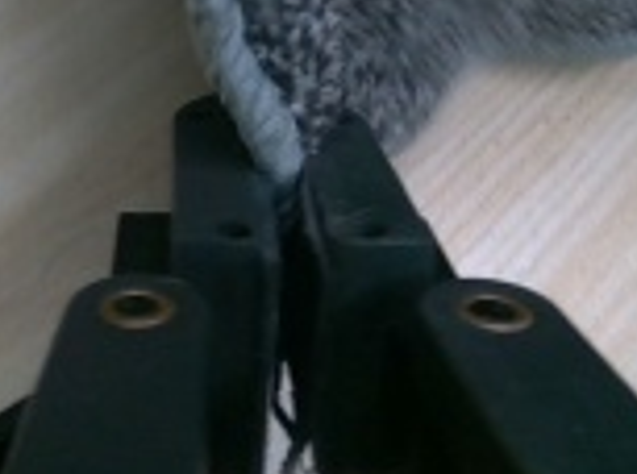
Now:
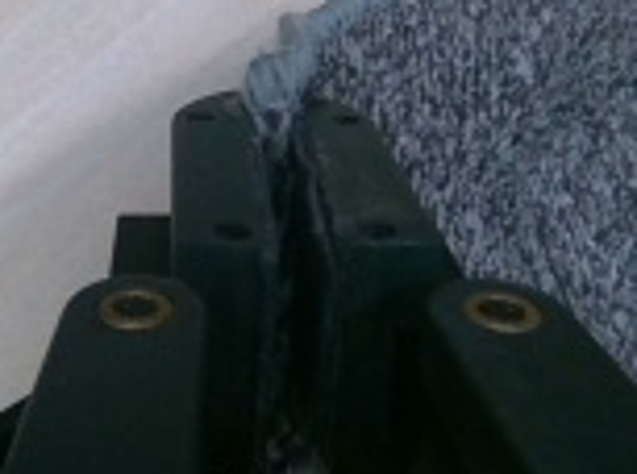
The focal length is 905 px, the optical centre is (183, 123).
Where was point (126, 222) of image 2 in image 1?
on the gripper
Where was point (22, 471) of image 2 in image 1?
on the gripper
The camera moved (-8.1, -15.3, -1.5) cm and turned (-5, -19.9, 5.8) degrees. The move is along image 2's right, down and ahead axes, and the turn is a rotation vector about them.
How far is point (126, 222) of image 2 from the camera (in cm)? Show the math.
Same point in image 1: it moves with the camera, so can't triangulate
Estimated depth ≈ 9.9 cm
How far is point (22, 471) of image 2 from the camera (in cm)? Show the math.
Same point in image 1: it moves with the camera, so can't triangulate
Estimated depth ≈ 5.7 cm
